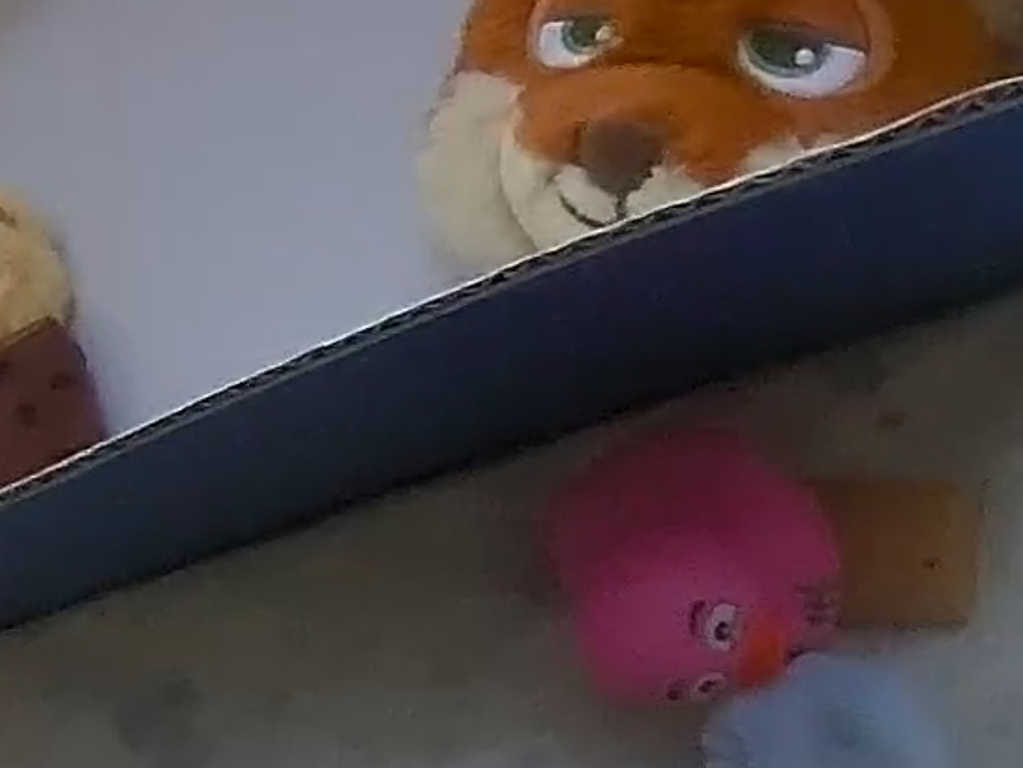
If fog creeps into the image from the top edge, which of the orange fox head plush or the pink round toy is swallowed first?
the orange fox head plush
As a diptych made by cutting this image in two, which panel omits the orange fox head plush, left or right?
left
Would the pink round toy be right of centre in a horizontally flipped copy of this image?
no
Suppose you tipped the photo onto its side so its top edge faced right. Which of the orange fox head plush or the pink round toy would sit nearer the left edge?
the pink round toy
